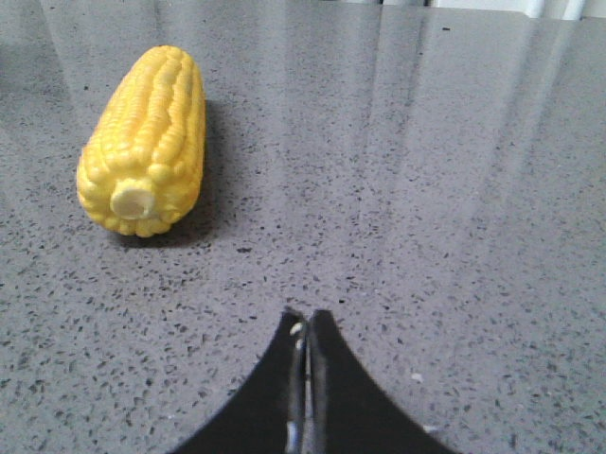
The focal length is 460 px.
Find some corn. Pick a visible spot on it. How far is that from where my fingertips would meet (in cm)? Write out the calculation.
Where the fingertips would meet: pixel (309, 342), depth: about 11.7 cm
Corn: pixel (142, 158), depth: about 17.9 cm
Ahead = object depth - fingertip depth = 17.9 - 11.7 = 6.2 cm
Right of the fingertips: about -6.4 cm
Down from the fingertips: about -5.4 cm
Straight-line distance = sqrt(ahead^2 + right^2 + down^2) = sqrt(6.2^2 + (-6.4)^2 + (-5.4)^2) = 10.4 cm
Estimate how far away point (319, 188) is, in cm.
24.9
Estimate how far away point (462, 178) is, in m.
0.265
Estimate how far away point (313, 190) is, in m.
0.247
